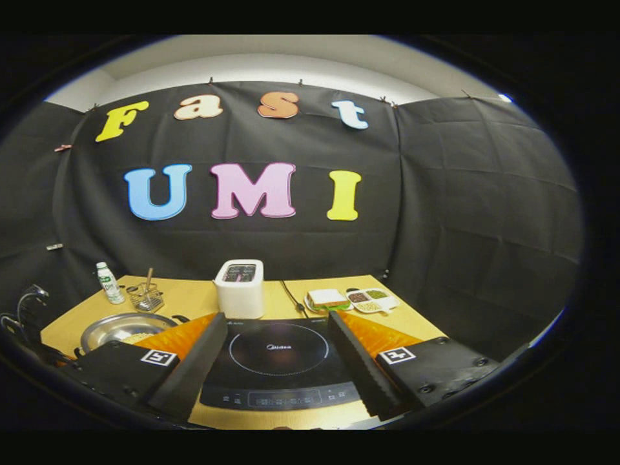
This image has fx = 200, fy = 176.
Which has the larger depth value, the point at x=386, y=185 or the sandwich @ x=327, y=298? the point at x=386, y=185
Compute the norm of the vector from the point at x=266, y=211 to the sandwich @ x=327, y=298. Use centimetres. 50.4 centimetres
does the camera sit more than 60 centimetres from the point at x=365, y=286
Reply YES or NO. YES
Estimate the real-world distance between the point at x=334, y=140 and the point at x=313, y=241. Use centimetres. 59.6 centimetres
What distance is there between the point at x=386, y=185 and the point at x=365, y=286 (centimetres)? 63.5 centimetres
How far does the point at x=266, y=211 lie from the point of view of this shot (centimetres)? 86.0 centimetres
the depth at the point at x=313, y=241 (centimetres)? 94.6 centimetres
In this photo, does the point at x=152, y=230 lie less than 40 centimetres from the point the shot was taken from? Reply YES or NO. NO
